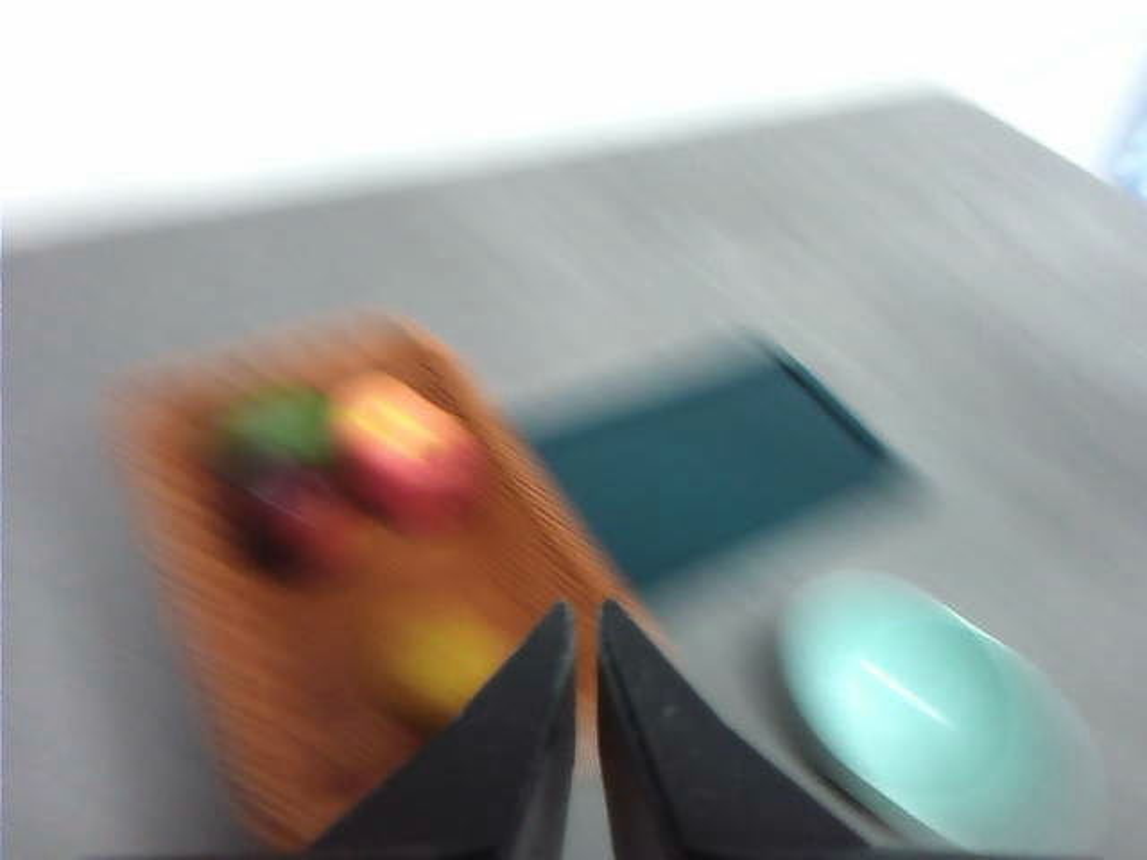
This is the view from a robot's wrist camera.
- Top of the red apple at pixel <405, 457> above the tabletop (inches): 2.9
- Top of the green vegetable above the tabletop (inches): 2.4
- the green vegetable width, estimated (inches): 2.4
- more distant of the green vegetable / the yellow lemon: green vegetable
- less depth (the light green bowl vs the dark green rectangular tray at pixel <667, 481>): light green bowl
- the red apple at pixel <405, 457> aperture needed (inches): 2.7
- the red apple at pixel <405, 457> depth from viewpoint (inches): 18.0
